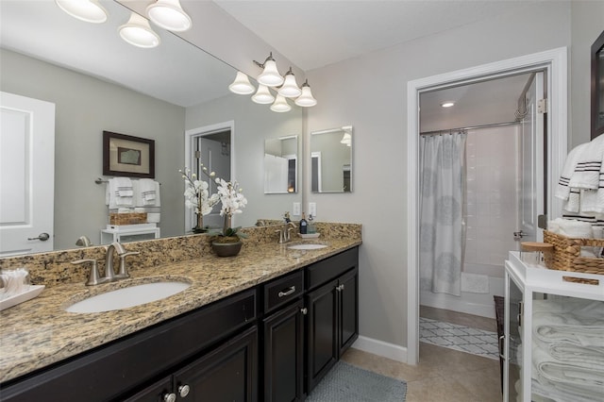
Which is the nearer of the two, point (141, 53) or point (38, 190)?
point (38, 190)

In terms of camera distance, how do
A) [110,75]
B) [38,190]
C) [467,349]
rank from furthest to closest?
1. [467,349]
2. [110,75]
3. [38,190]

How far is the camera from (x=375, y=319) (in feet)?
7.18

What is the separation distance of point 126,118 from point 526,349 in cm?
190

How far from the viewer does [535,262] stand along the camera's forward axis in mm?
1110

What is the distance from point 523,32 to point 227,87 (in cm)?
190

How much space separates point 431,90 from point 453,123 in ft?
4.93

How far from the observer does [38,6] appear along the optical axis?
989mm

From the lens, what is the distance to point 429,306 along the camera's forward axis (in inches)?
126

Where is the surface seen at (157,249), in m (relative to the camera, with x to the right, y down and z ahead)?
(-0.71, 0.24, 1.34)

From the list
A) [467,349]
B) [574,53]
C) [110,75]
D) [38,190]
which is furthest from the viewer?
[467,349]

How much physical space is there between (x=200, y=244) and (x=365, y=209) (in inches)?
51.6

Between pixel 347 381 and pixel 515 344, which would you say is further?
pixel 347 381

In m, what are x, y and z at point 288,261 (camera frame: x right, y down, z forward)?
(-0.07, 0.32, 1.44)

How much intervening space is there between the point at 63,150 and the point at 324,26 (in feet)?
5.58

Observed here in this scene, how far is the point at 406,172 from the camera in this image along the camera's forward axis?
2051 millimetres

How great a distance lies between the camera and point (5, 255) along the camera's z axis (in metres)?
0.93

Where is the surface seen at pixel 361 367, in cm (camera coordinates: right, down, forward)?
(44, 122, 199)

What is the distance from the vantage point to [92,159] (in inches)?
45.1

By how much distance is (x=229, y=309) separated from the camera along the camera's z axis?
40.2 inches

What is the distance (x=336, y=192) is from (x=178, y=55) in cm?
150

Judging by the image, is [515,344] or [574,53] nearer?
[515,344]

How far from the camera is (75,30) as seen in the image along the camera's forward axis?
42.8 inches
